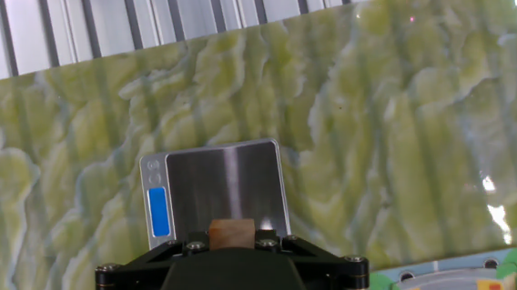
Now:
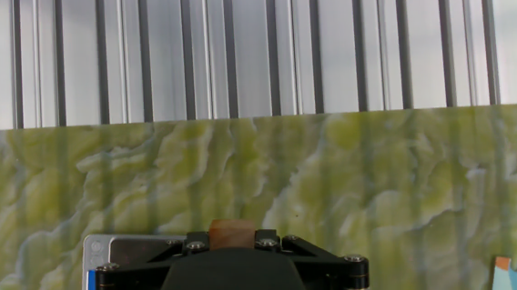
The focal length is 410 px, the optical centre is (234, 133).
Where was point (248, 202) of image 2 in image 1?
[291, 103]
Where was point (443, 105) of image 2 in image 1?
out of view
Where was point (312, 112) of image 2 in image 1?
[339, 3]
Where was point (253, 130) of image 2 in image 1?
[284, 32]
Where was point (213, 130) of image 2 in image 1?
[245, 38]
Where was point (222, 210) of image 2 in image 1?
[267, 114]
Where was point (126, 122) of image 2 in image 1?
[158, 43]
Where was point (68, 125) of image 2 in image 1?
[103, 55]
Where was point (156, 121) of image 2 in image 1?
[187, 39]
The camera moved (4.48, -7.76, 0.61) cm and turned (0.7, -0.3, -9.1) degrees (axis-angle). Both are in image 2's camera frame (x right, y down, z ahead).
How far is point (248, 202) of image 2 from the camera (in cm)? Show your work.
Same point in image 1: (291, 103)
Lens distortion: small
Without the rotation = (291, 103) rotated by (-0.7, 0.3, 9.1) degrees = (297, 118)
Parallax in y = 118 - 202 = -84 px
Pixels from centre = 118 - 133 = -15 px
Depth = (focal length * move down - pixels from centre * move ahead) / parallax = (410 * (-7.76) - (-15) * 0.61) / (-84) = (-3181.6 - (-9.15)) / (-84) = -3172.45 / (-84) = 37.8 cm
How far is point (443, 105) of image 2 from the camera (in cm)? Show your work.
Same point in image 1: out of view, so can't triangulate
Estimated depth ~ 37.4 cm
